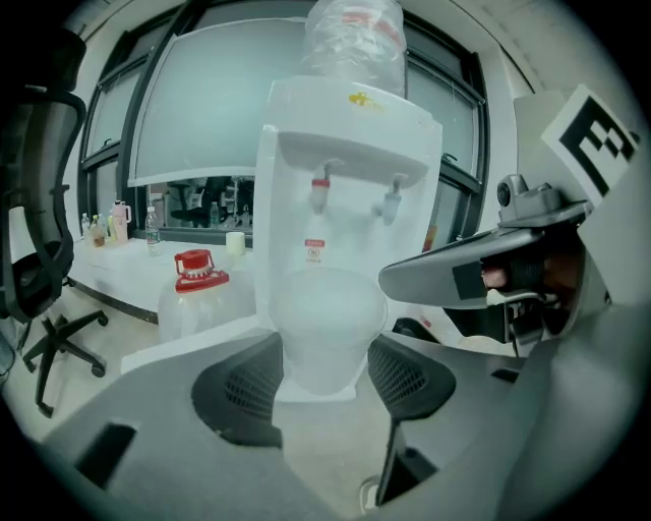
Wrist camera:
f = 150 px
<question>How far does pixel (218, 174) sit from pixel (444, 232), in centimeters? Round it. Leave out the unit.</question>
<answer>180</answer>
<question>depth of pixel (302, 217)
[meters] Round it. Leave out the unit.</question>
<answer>0.24</answer>
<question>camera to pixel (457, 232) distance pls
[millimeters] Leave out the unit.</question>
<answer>1102</answer>
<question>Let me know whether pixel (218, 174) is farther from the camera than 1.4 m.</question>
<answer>no</answer>
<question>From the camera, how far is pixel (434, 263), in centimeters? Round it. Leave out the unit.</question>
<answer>7</answer>
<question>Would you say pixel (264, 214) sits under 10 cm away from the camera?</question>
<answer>no</answer>
